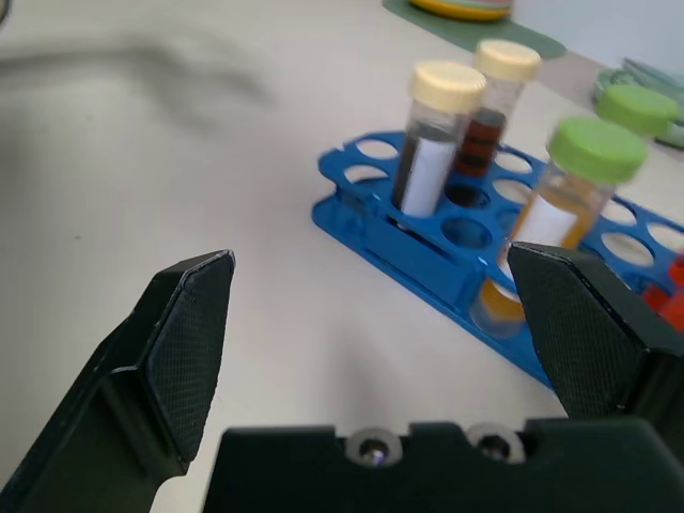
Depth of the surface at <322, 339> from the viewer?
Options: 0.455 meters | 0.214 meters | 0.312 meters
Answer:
0.214 meters
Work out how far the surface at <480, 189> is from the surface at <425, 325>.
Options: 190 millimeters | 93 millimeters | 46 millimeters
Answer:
93 millimeters
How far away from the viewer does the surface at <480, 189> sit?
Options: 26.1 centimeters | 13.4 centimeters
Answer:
26.1 centimeters
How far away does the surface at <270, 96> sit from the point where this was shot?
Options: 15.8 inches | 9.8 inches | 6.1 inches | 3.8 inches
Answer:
15.8 inches
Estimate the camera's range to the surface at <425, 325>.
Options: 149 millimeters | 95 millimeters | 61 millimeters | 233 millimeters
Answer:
233 millimeters
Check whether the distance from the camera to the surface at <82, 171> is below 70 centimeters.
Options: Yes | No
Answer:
Yes
